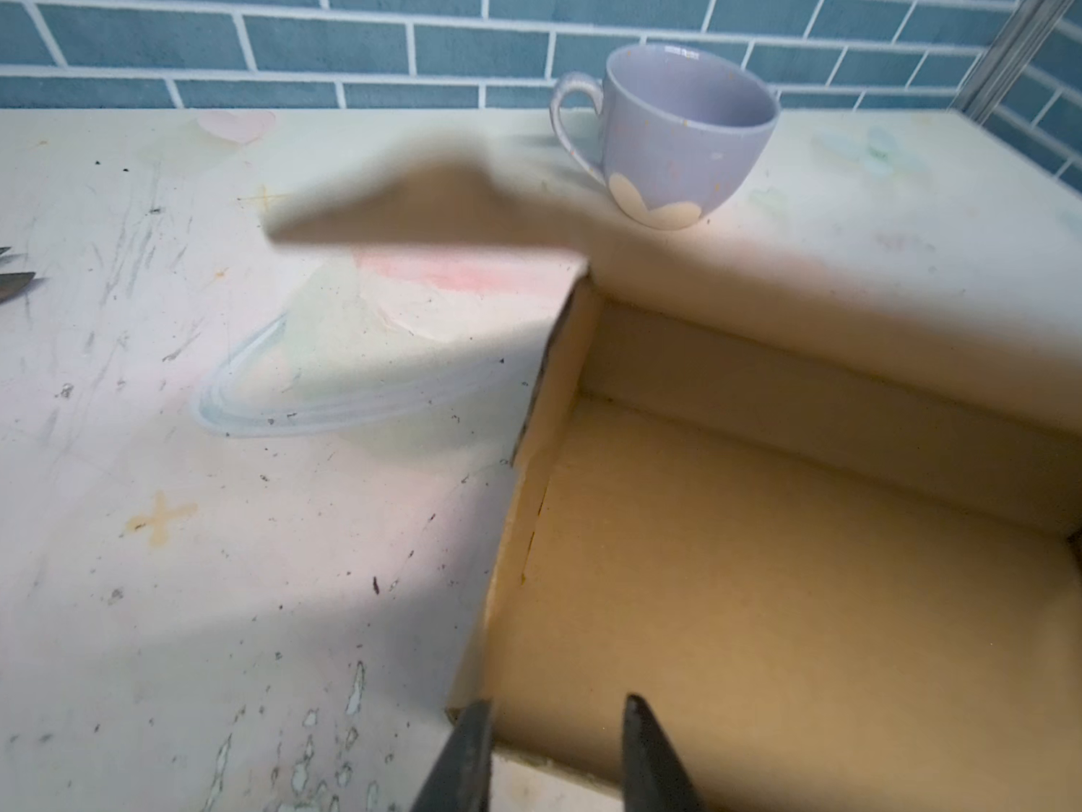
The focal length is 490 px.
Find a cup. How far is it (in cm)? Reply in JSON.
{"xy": [686, 136], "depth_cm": 29.2}
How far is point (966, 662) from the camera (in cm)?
19.8
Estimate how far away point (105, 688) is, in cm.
16.3
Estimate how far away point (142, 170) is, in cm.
31.8
